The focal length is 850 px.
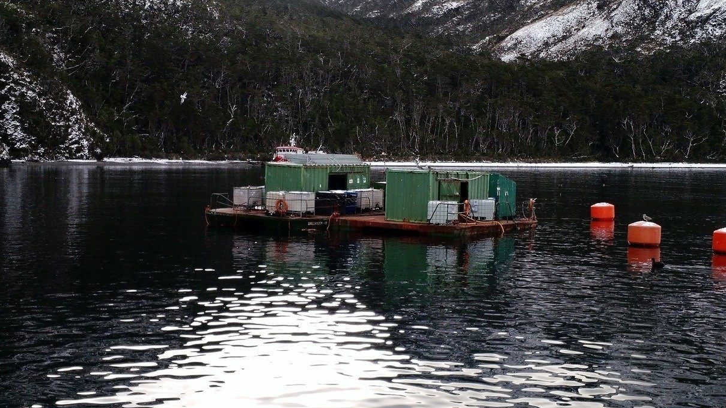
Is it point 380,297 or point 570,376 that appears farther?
point 380,297

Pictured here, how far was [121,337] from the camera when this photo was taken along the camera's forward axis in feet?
93.1

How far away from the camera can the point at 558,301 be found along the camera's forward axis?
36583 millimetres

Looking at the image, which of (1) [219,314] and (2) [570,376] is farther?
(1) [219,314]

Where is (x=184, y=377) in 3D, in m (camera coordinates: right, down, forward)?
(-4.96, 4.84, 23.61)

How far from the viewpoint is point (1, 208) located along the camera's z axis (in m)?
77.1

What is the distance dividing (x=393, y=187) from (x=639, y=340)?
37272mm

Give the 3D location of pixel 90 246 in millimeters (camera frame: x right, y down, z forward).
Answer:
(-16779, 2637, 52511)

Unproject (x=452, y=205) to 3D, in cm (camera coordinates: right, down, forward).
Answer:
(663, 14, 6286)

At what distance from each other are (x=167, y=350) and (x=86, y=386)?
436 cm

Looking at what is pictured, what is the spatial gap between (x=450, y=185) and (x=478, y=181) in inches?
147

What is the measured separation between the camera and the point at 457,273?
148 ft

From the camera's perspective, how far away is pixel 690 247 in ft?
191

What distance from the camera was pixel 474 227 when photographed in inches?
2460

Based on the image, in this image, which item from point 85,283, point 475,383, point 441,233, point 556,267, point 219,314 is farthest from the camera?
point 441,233

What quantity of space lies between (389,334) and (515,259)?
2265 centimetres

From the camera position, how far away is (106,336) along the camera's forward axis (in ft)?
93.6

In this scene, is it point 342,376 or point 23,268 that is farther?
point 23,268

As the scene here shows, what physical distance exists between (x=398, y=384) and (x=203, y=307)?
13.2 metres

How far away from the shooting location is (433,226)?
61051 millimetres

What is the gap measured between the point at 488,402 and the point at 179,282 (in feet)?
72.5

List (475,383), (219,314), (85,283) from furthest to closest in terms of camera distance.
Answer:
(85,283)
(219,314)
(475,383)

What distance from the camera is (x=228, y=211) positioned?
224 feet
